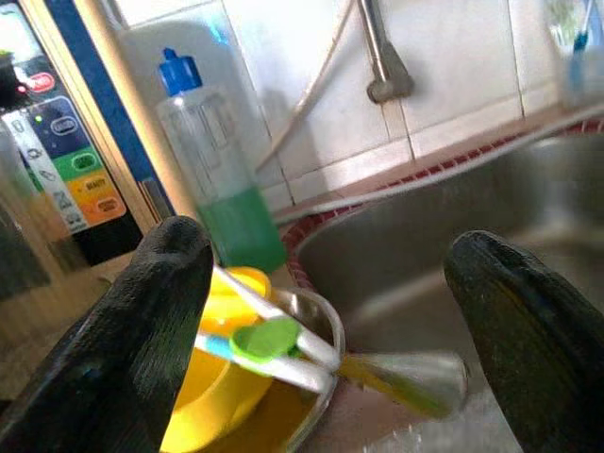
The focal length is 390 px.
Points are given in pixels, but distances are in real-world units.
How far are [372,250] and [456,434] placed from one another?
1.149ft

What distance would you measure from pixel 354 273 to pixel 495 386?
1.311 feet

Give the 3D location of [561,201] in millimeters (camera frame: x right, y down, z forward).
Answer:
(338, -31, 503)

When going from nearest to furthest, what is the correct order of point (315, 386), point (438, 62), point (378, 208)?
1. point (315, 386)
2. point (378, 208)
3. point (438, 62)

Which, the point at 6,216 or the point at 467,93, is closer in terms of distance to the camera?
the point at 6,216

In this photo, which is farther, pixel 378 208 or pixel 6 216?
pixel 378 208

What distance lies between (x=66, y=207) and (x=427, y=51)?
487 millimetres

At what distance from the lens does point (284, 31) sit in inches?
19.04

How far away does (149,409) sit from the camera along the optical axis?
0.066 meters

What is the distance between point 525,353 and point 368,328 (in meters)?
0.411

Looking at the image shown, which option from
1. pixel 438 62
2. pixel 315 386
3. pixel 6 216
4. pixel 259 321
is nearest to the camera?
pixel 315 386

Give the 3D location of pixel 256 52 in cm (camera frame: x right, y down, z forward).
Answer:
(-6.3, -21.9, 48.2)

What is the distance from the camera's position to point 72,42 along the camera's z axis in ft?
0.919

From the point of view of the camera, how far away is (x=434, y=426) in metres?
0.144

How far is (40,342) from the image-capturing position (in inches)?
11.69

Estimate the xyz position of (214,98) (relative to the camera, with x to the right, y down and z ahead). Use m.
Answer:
(-0.076, -0.105, 0.315)

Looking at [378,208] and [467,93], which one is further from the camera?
[467,93]

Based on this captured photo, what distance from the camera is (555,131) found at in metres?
0.487

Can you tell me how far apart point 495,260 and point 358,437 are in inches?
4.89

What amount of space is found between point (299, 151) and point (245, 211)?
0.211 meters

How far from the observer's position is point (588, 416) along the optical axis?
0.058m

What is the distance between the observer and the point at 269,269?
36.2 cm

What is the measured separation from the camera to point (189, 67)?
0.314 m
